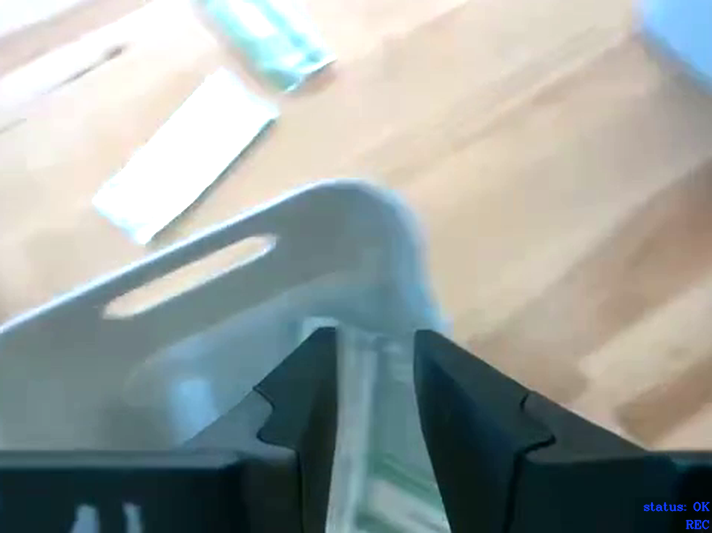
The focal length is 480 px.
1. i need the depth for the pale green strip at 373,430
19 cm
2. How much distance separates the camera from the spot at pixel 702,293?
22 cm
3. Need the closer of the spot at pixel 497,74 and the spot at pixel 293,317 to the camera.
The spot at pixel 293,317
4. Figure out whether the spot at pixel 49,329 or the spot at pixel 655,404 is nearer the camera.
The spot at pixel 49,329
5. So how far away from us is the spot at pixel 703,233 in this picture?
22 cm
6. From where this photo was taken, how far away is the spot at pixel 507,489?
6 cm
